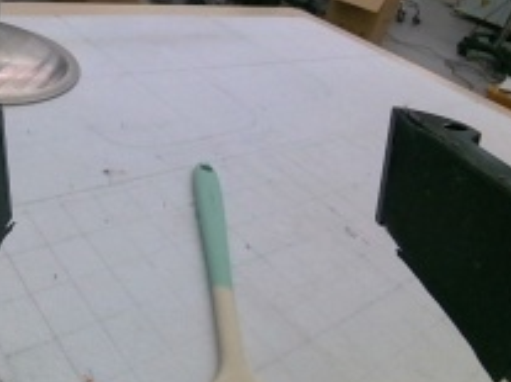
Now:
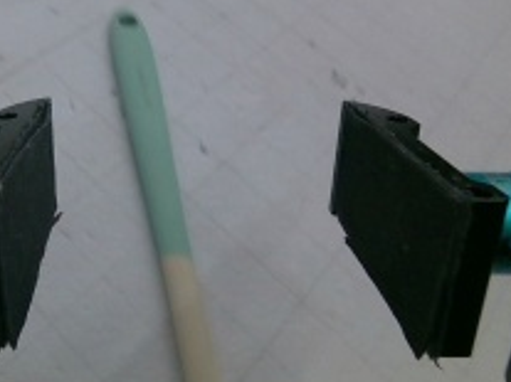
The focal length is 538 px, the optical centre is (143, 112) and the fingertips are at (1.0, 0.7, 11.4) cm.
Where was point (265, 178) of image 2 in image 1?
[289, 270]
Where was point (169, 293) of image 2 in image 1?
[215, 309]
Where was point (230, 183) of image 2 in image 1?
[264, 268]
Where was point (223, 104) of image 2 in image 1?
[265, 227]
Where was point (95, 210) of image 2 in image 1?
[172, 258]
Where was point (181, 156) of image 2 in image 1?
[232, 245]
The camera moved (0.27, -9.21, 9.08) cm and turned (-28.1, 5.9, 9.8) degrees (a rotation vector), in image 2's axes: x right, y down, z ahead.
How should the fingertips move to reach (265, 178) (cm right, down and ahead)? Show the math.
In image 1: (289, 270)
Lens distortion: small
Corrected for the turn = (289, 270) rotated by (28.1, -5.9, -9.8) degrees = (230, -21)
Parallax in y = -21 - 178 = -199 px
Pixels from centre = -21 - 112 = -133 px
Depth = (focal length × move down - pixels from centre × move ahead) / parallax = (538 × (-9.21) - (-133) × 9.08) / (-199) = (-4954.98 - (-1207.64)) / (-199) = -3747.34 / (-199) = 18.8 cm
Right of the camera = (x - centre x) × depth / focal length = (265 - 143) × 18.8 / 538 = 4.3 cm
Down from the camera = (y - centre y) × depth / focal length = (178 - 112) × 18.8 / 538 = 2.3 cm
From the fingertips = (right, down, depth) - fingertips = (4.3, 2.3, 18.8) - (1.0, 0.7, 11.4) = (3.3, 1.6, 7.4) cm
Between the fingers? no
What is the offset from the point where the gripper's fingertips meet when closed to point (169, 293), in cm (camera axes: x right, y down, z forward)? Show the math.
In image 1: (215, 309)
Lens distortion: small
Corrected for the turn = (215, 309) rotated by (28.1, -5.9, -9.8) degrees = (165, 27)
Parallax in y = 27 - 293 = -266 px
Pixels from centre = 27 - 112 = -85 px
Depth = (focal length × move down - pixels from centre × move ahead) / parallax = (538 × (-9.21) - (-85) × 9.08) / (-266) = (-4954.98 - (-771.8)) / (-266) = -4183.18 / (-266) = 15.7 cm
Right of the camera = (x - centre x) × depth / focal length = (169 - 143) × 15.7 / 538 = 0.8 cm
Down from the camera = (y - centre y) × depth / focal length = (293 - 112) × 15.7 / 538 = 5.3 cm
From the fingertips = (right, down, depth) - fingertips = (0.8, 5.3, 15.7) - (1.0, 0.7, 11.4) = (-0.2, 4.6, 4.3) cm
Between the fingers? no
